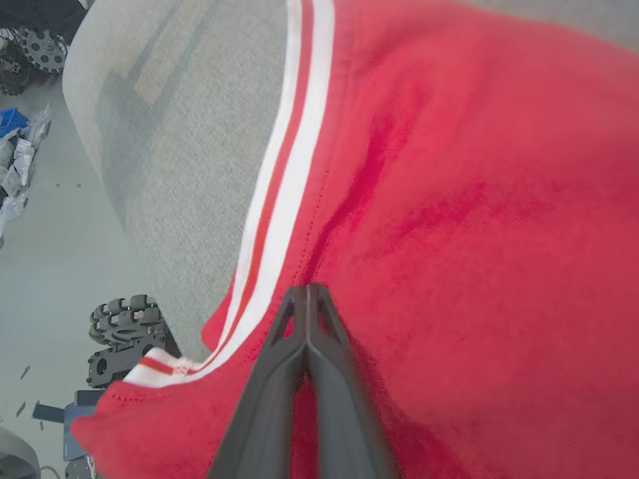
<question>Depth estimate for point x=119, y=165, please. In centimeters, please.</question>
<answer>22.3 cm</answer>
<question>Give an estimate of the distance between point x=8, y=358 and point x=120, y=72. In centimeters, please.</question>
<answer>97.6 cm</answer>
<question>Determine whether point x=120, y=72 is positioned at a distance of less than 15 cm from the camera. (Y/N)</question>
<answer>N</answer>
